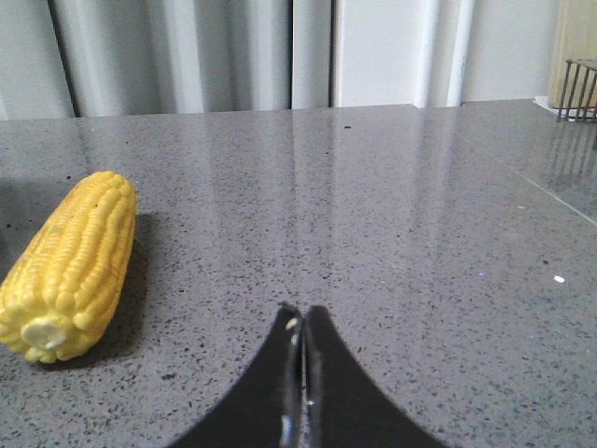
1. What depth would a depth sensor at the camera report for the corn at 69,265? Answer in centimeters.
21.1
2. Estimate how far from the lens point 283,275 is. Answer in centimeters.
28.4
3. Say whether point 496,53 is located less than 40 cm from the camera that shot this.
no
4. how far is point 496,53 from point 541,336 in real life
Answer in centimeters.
55.5
